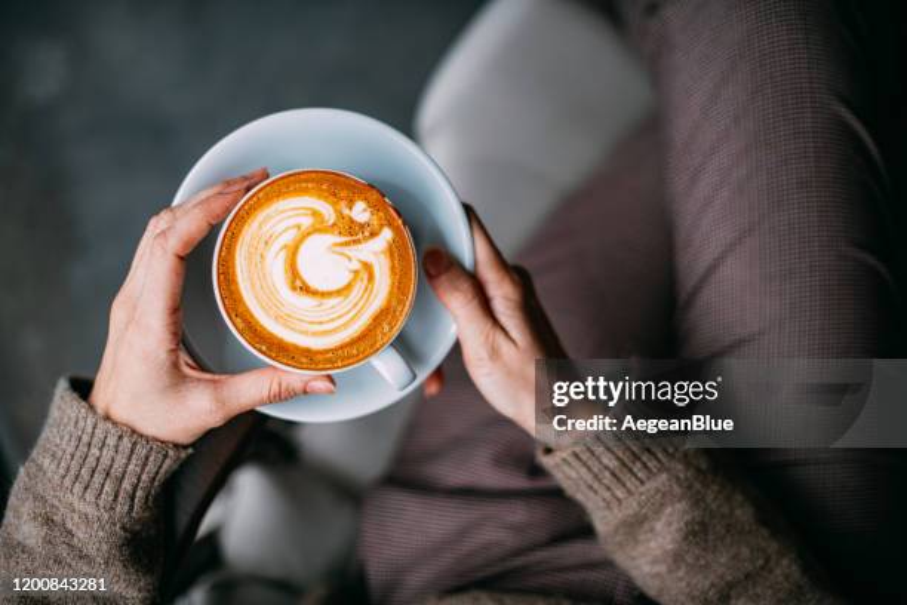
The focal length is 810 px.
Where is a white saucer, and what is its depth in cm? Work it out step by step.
Location: (369, 165)
Endpoints: (325, 108), (340, 420)
Size in pixels = sqrt((340 - 325)^2 + (420 - 108)^2) = 312 px
Actual size ≈ 15.6 cm
Depth = focal length * actual size / size in pixels = 810 * 15.6 / 312 = 40.5 cm
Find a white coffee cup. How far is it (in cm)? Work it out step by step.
Location: (377, 361)
Endpoints: (226, 221), (406, 384)
Size in pixels = sqrt((406 - 226)^2 + (384 - 221)^2) = 243 px
Actual size ≈ 11.2 cm
Depth = focal length * actual size / size in pixels = 810 * 11.2 / 243 = 37.3 cm
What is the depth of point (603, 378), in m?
0.457
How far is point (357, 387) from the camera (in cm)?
41.5
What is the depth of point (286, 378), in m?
0.374
